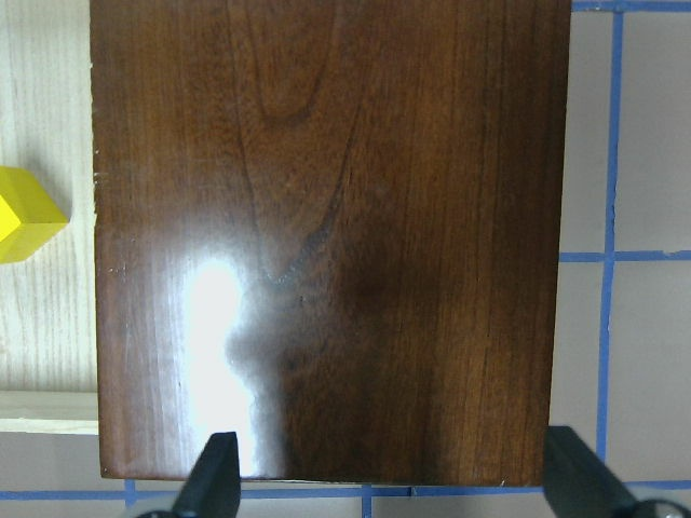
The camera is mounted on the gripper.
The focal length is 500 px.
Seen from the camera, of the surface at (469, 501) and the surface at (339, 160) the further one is the surface at (469, 501).
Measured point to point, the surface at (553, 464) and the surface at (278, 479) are 7.5 inches apart.
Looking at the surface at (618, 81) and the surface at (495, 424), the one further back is the surface at (618, 81).
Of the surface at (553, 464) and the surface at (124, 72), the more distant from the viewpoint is the surface at (124, 72).
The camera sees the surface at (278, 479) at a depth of 11.3 inches.
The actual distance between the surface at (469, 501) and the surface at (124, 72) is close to 19.8 inches.
